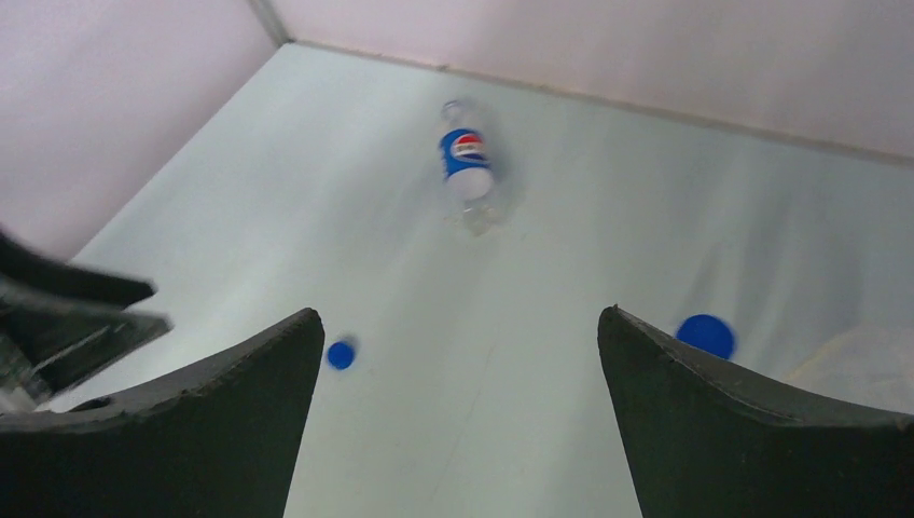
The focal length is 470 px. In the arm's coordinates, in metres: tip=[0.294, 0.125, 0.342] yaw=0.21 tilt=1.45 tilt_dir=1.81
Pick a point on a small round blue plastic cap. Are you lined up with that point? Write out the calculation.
Small round blue plastic cap: pixel (706, 334)
Where the gripper would land if lowered straight down: (540, 470)
Offset right in the image ≈ 0.110 m
Offset up in the image ≈ 0.036 m
Image right, in the arm's axes = (cos(yaw), sin(yaw)) = (cos(0.21), sin(0.21)) = (0.978, 0.208)
Image up, in the arm's axes = (-sin(yaw), cos(yaw)) = (-0.208, 0.978)
Move = offset right × image right + offset up × image up = 0.110 × (0.978, 0.208) + 0.036 × (-0.208, 0.978) = (0.100, 0.058) m
Goal = tip + move = (0.294, 0.125) + (0.100, 0.058) = (0.394, 0.183) m
Length of the move = √(0.100² + 0.058²) = 0.116 m
Lined up (within 0.02 m)? 0.116 ≥ 0.02, so no
